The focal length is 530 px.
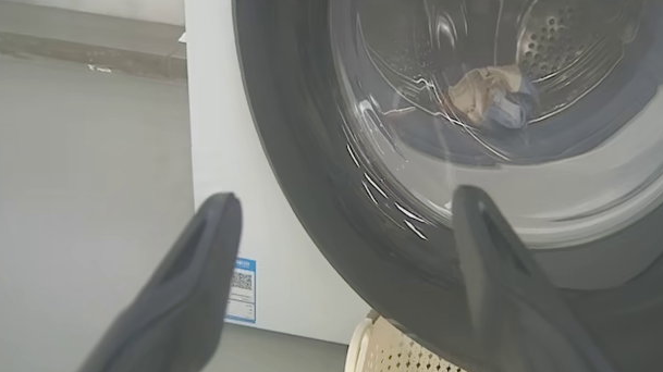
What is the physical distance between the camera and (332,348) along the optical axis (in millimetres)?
734

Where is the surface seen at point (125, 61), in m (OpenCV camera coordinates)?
(-0.516, -0.314, 1.352)

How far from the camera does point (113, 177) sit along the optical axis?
103.6 centimetres

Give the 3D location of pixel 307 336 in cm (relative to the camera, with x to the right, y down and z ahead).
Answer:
(-2.9, 19.9, 72.1)

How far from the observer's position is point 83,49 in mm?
1350

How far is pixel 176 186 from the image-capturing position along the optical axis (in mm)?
1027

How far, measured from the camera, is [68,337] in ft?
2.380

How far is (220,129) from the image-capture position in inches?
22.89

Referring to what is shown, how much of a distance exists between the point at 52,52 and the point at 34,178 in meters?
0.536

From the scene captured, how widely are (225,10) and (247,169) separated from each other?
177 millimetres

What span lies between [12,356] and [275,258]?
0.355 m

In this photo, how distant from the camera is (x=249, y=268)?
663 millimetres

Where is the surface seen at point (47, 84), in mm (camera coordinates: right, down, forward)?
(-700, -252, 1335)

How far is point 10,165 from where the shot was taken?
3.425ft

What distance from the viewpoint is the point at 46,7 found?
150.0 cm
